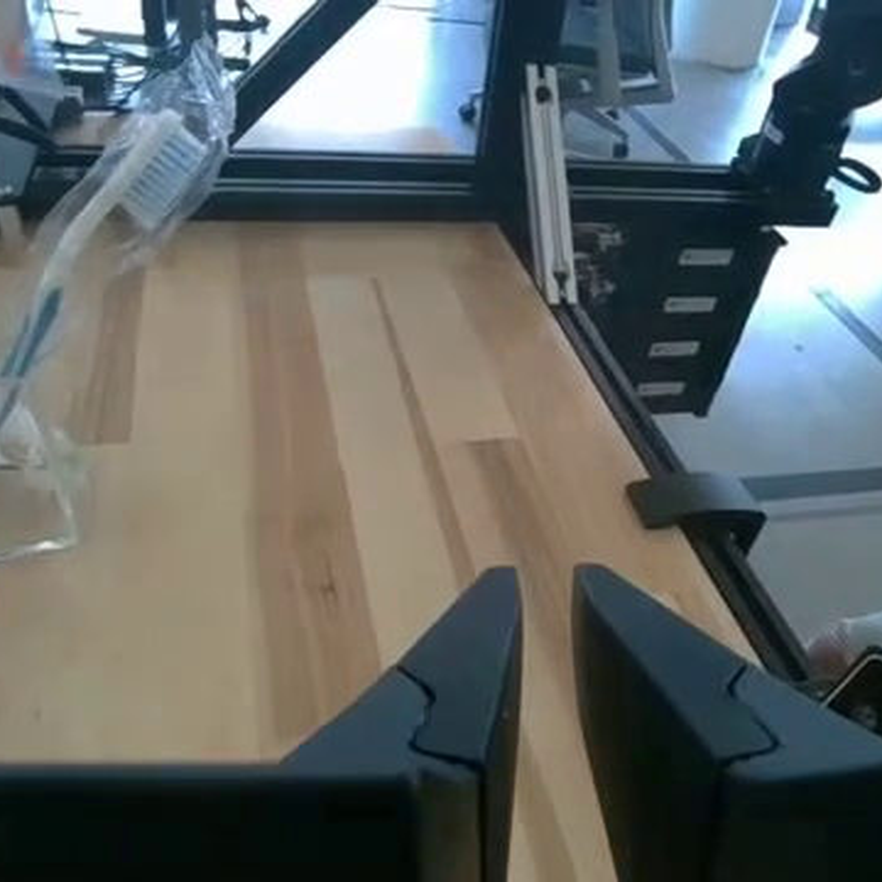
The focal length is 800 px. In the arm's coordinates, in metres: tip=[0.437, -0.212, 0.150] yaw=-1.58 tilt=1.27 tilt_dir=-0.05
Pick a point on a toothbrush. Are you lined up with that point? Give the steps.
Toothbrush: at (158, 170)
Where the gripper would land if it went straight down: below the image
Error right in the image ≈ -0.100 m
Error up in the image ≈ 0.143 m
Image right, in the arm's axes = (cos(yaw), sin(yaw)) = (cos(-1.58), sin(-1.58)) = (-0.009, -1.000)
Image up, in the arm's axes = (-sin(yaw), cos(yaw)) = (1.000, -0.009)
Move = error right * image right + error up * image up = -0.100 * (-0.009, -1.000) + 0.143 * (1.000, -0.009) = (0.144, 0.099) m
Target = tip + move = (0.437, -0.212) + (0.144, 0.099) = (0.581, -0.113) m
Length of the move = sqrt(0.144^2 + 0.099^2) = 0.175 m
Lined up (within 0.02 m)? 0.175 >= 0.02, so no
